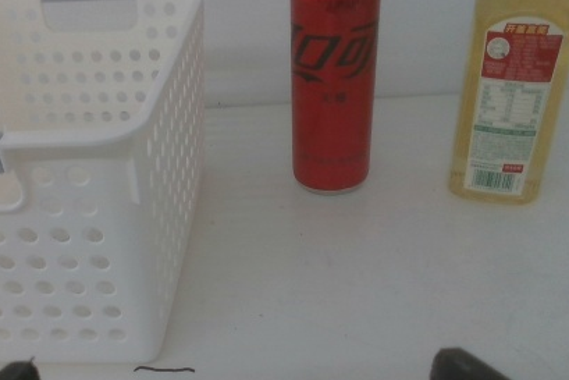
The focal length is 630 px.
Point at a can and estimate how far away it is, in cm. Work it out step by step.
Pixel: (334, 92)
Opposite edges: (292, 90), (373, 90)
Size in pixels = 373 - 292 = 81 px
True size ≈ 5.3 cm
Depth = focal length · true size / size in pixels = 630 · 5.3 / 81 = 41.2 cm
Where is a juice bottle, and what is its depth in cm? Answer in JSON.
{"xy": [508, 107], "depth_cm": 38.4}
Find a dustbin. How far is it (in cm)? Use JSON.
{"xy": [10, 254], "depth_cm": 29.1}
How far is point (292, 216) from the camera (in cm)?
45.2
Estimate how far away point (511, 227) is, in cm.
41.7
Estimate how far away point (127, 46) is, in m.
0.49
